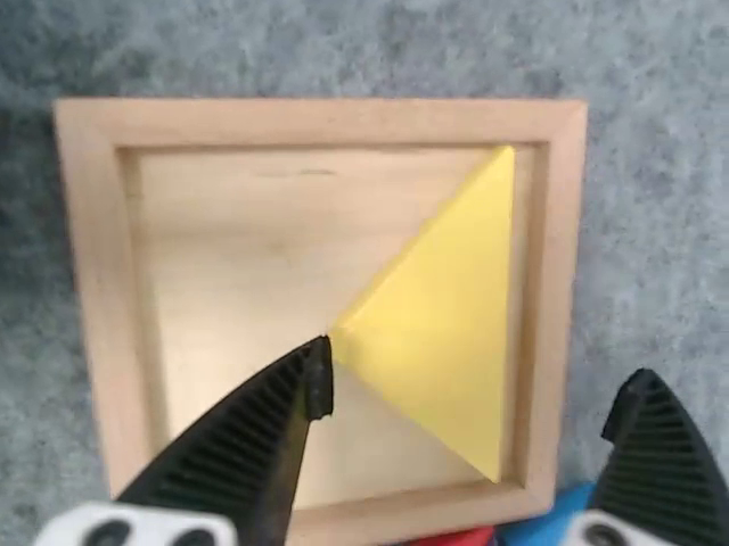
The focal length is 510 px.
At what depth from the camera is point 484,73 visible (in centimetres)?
13.3

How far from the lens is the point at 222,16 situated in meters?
0.119

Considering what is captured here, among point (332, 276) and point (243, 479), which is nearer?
point (243, 479)

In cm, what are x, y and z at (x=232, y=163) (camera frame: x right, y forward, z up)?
(-3.5, 12.8, 2.8)

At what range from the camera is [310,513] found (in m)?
0.151

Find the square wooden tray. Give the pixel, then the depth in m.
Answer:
(90, 296), 0.124 m

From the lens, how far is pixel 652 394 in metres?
0.104

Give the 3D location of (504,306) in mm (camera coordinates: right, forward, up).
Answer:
(37, 146, -9)

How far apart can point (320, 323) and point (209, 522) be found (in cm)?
7.3

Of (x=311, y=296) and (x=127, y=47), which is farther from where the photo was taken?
(x=311, y=296)

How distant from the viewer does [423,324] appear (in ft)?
0.468

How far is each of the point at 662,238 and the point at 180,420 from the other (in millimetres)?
149

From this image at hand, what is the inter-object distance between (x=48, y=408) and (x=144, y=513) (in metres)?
0.078

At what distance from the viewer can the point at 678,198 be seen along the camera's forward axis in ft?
0.502

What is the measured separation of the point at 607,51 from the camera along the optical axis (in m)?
0.139

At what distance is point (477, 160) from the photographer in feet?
0.461

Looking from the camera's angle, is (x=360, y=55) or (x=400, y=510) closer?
(x=360, y=55)

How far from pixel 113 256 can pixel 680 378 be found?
173 millimetres
